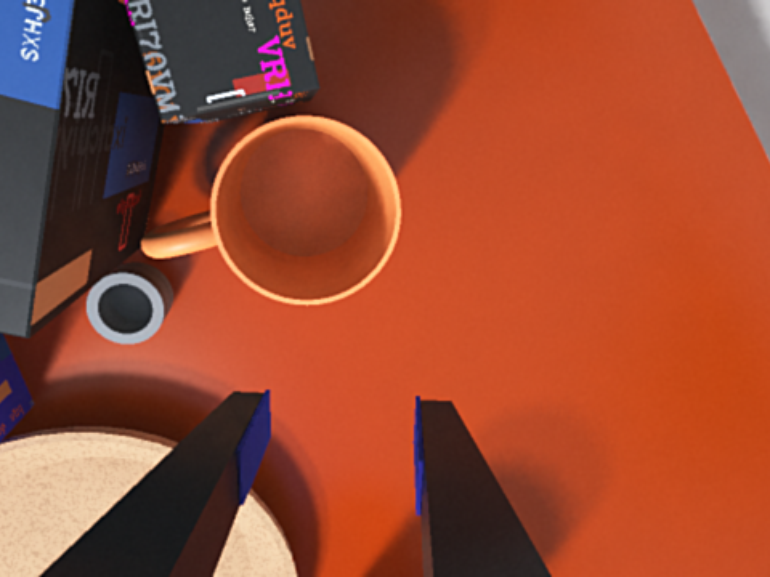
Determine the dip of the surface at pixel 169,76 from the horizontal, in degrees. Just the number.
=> 0
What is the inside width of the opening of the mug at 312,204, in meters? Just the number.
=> 0.067
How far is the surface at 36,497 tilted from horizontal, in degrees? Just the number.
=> 0
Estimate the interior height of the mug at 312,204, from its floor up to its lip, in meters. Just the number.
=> 0.064
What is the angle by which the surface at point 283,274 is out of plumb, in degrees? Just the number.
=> 2
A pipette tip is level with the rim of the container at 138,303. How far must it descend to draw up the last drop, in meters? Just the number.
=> 0.020
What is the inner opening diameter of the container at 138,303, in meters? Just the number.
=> 0.024
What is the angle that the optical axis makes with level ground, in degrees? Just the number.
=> 72
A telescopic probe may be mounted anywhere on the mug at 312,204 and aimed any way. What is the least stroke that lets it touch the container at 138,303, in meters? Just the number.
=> 0.020
